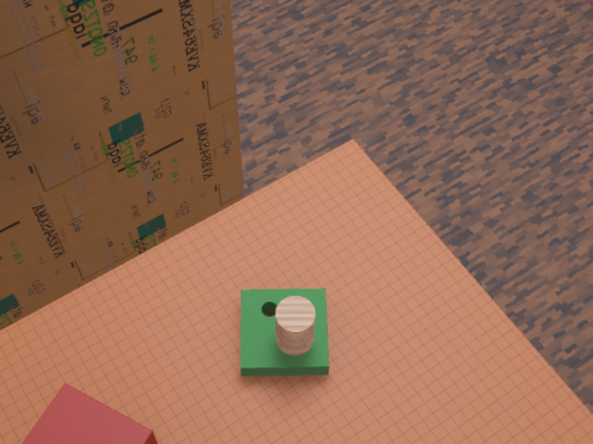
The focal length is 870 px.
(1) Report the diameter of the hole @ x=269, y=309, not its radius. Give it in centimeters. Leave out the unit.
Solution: 2
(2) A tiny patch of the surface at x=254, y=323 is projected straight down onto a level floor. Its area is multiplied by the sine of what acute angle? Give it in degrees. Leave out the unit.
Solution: 90
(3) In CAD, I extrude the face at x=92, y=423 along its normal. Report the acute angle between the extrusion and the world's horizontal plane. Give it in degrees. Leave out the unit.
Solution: 90
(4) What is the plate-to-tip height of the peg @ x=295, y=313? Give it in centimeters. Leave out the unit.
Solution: 6
